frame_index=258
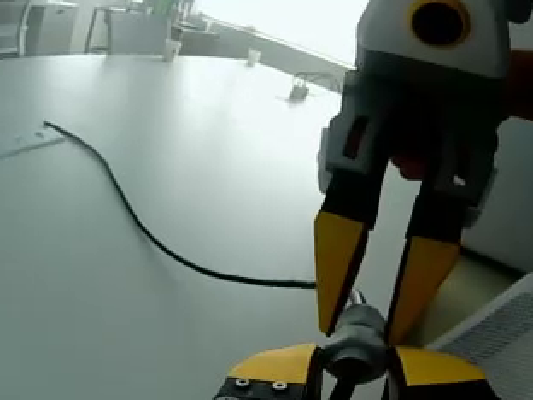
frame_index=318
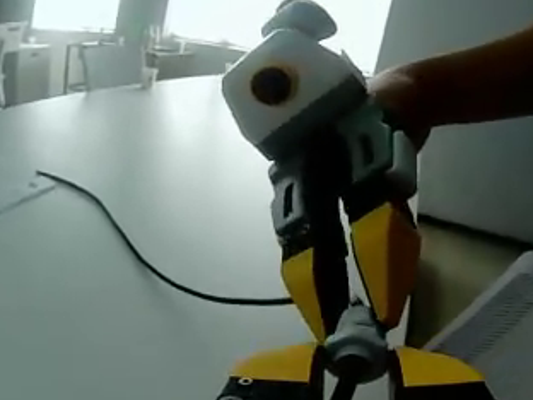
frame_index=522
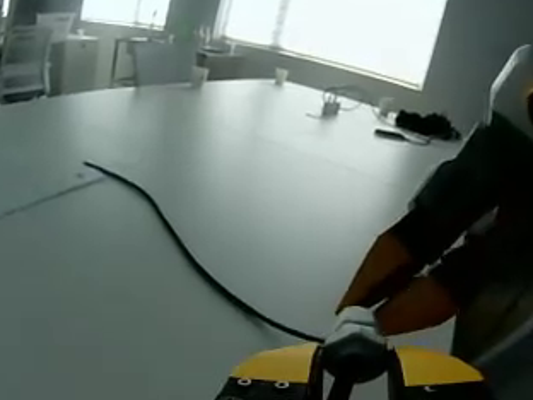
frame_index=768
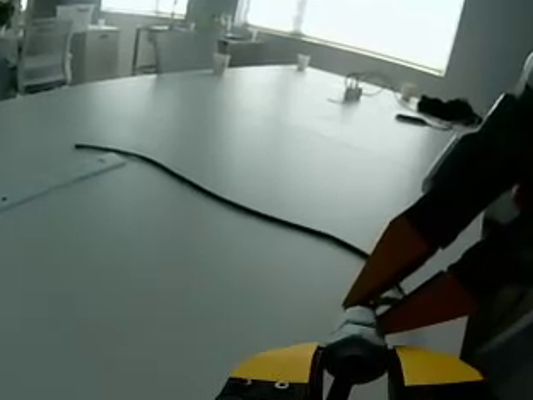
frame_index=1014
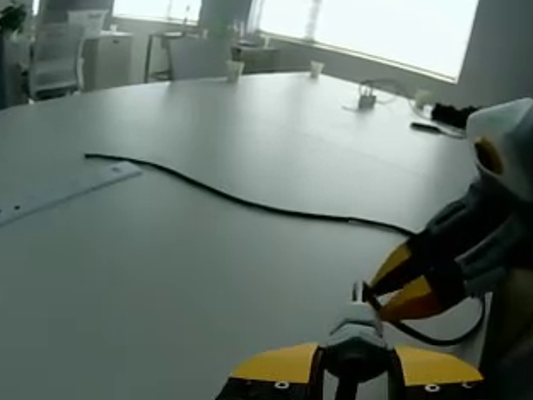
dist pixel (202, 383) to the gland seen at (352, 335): 21.8 cm
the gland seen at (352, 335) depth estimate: 11.2 cm
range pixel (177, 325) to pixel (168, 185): 30.2 cm
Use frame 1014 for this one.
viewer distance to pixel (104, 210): 49.4 cm
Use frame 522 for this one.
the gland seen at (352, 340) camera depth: 10.4 cm
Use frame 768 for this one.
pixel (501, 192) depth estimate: 14.6 cm
